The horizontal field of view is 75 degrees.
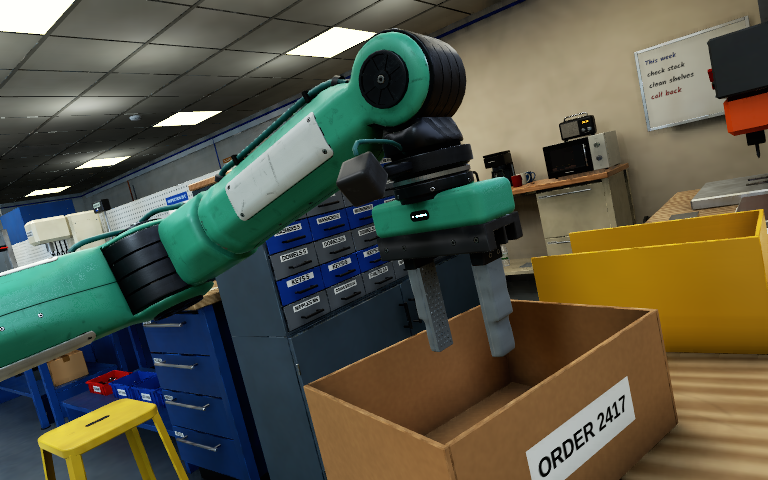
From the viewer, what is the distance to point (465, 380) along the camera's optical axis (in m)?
0.52

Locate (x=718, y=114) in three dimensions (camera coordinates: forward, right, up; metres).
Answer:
(3.490, 2.324, 0.872)

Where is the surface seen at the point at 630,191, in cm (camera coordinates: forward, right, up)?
(394.3, 193.5, 38.1)

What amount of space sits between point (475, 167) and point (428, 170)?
453.0 cm

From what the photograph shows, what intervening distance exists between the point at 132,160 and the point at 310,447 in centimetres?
737.0

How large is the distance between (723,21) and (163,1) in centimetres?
360.6

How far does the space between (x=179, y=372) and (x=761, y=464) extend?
219.6 cm

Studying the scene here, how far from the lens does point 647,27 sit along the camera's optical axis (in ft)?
12.08

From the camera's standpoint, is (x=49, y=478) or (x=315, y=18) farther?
(x=315, y=18)

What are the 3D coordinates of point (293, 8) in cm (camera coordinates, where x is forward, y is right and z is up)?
(339.4, -61.1, 156.4)

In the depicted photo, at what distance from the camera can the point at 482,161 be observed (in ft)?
15.47

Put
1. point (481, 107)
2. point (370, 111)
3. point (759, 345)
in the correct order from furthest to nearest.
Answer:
point (481, 107) → point (759, 345) → point (370, 111)

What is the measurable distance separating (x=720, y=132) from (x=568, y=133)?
101.3 cm

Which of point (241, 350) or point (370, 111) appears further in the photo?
point (241, 350)

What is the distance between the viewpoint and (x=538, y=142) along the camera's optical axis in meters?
4.36

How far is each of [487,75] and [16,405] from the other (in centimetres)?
517.4

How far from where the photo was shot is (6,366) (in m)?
0.45

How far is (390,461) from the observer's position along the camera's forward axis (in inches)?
12.98

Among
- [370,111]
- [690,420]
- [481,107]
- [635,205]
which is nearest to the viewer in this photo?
[370,111]

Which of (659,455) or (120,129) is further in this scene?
(120,129)

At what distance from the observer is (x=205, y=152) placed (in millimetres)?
7353

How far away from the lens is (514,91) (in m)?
4.38

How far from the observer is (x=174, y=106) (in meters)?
5.21
